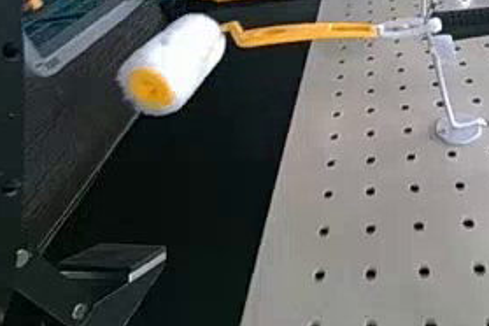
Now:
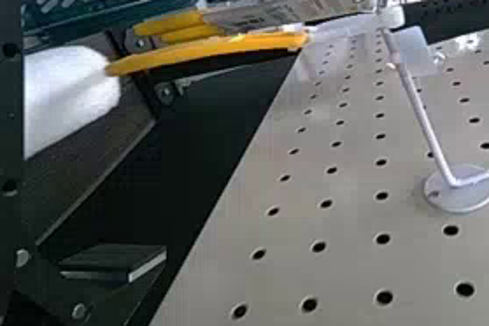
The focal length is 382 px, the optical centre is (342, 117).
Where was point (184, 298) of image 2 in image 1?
[289, 187]
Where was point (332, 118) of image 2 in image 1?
[363, 69]
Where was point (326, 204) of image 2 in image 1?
[371, 133]
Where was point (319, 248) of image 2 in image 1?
[371, 160]
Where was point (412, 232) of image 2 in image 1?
[429, 154]
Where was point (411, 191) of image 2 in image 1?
[427, 129]
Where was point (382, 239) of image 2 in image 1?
[410, 157]
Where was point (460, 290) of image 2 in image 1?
[457, 186]
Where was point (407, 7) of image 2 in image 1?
[443, 19]
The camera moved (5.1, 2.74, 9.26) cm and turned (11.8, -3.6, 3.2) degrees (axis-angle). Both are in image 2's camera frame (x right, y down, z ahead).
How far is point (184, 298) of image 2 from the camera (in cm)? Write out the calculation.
Same point in image 1: (289, 187)
Lens distortion: small
Corrected for the turn = (289, 187) rotated by (-11.8, 3.6, -3.2) degrees = (317, 274)
Shift in x = 317 - 184 = 133 px
Pixels from centre = 317 - 342 = -25 px
Depth = (focal length * move right - pixels from centre * move ahead) / shift = (382 * 5.1 - (-25) * 9.26) / 133 = (1948.2 - (-231.5)) / 133 = 2179.7 / 133 = 16.4 cm
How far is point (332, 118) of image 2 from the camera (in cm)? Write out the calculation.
Same point in image 1: (363, 69)
Lens distortion: small
Corrected for the turn = (363, 69) rotated by (-11.8, 3.6, -3.2) degrees = (387, 146)
Shift in x = 387 - 332 = 55 px
Pixels from centre = 387 - 342 = 45 px
Depth = (focal length * move right - pixels from centre * move ahead) / shift = (382 * 5.1 - 45 * 9.26) / 55 = (1948.2 - 416.7) / 55 = 1531.5 / 55 = 27.8 cm
